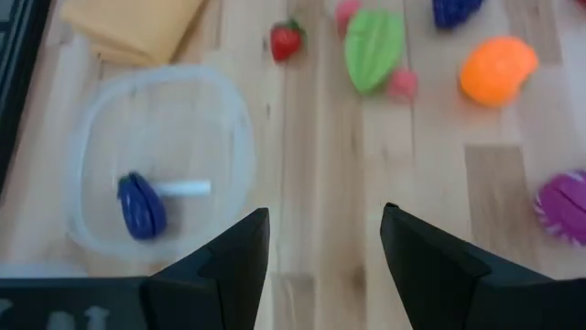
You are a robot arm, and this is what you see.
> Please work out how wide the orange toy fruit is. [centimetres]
It measures about 4.4 centimeters.
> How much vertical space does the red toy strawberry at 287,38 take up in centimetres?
It's 2.9 centimeters tall.
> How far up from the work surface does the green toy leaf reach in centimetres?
It's 4.0 centimeters tall.
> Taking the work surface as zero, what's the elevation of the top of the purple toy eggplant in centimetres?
It reaches 3.9 centimeters.
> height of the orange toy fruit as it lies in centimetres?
I'd say 4.9 centimeters.
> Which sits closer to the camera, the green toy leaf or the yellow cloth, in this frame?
Closer: the green toy leaf
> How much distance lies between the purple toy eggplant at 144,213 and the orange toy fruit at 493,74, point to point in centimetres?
Straight line: 30.9 centimeters.
